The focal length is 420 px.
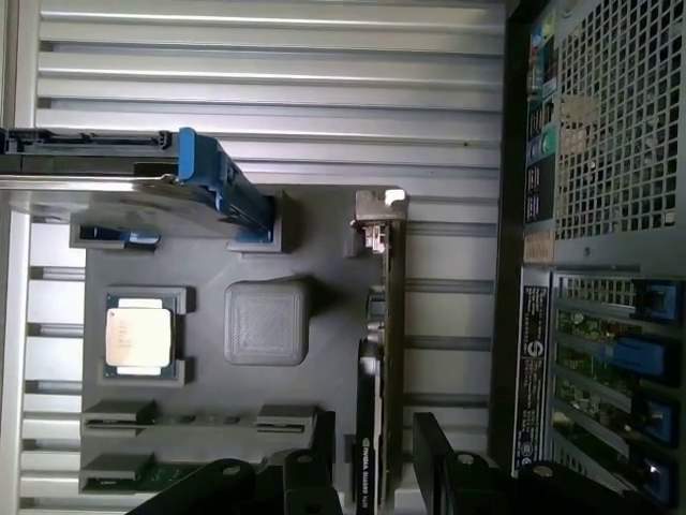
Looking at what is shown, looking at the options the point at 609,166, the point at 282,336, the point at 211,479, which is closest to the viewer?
the point at 211,479

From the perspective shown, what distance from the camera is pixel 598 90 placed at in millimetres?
196

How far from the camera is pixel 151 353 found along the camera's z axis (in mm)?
272

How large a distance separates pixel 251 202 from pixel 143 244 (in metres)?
0.115

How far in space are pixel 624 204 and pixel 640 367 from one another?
0.067 metres

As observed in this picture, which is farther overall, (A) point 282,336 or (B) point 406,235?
(B) point 406,235

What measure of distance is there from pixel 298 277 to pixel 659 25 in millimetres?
220

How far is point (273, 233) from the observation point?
0.250m

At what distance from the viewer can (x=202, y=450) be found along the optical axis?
280 millimetres

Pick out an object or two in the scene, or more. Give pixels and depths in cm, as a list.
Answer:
- gpu [383, 355]: 21.5 cm
- grey block [266, 323]: 14.5 cm
- square silver CPU chip [137, 336]: 27.2 cm

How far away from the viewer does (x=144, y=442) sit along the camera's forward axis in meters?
0.281

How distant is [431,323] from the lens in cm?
29.3

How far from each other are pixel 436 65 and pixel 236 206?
0.197 m

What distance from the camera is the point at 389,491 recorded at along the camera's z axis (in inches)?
10.19

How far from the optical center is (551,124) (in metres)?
0.240

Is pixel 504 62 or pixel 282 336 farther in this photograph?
pixel 504 62

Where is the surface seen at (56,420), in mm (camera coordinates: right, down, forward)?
(-201, 110, 293)

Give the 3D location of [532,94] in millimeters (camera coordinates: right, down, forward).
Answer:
(120, -106, 264)
